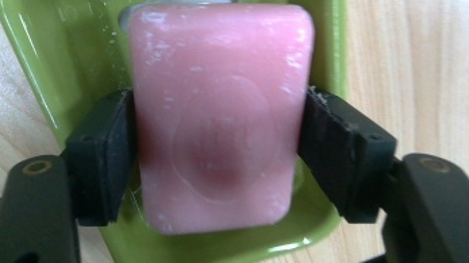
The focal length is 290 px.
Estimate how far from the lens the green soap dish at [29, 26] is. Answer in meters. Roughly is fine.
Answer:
About 0.07 meters
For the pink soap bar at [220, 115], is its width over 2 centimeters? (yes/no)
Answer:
Yes
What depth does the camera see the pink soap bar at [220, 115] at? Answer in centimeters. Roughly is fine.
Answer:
About 8 centimeters
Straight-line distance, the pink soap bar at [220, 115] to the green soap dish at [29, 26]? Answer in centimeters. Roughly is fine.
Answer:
About 5 centimeters
